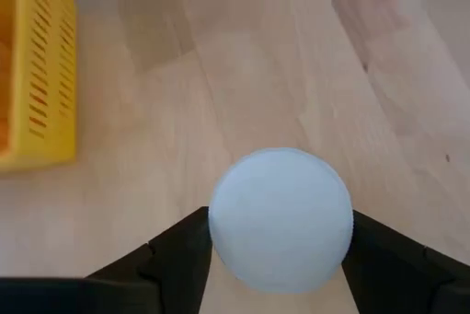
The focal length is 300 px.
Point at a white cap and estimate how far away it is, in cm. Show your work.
Pixel: (281, 220)
Edges: (280, 148), (280, 292)
Apparent span = 292 - 148 = 144 px
True span: about 4.3 cm
Distance = focal length * true span / apparent span = 300 * 4.3 / 144 = 9.0 cm
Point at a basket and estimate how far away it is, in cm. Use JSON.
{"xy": [11, 133], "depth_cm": 14.9}
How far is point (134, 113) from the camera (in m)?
0.202
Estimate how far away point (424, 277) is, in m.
0.061
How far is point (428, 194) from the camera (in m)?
0.159
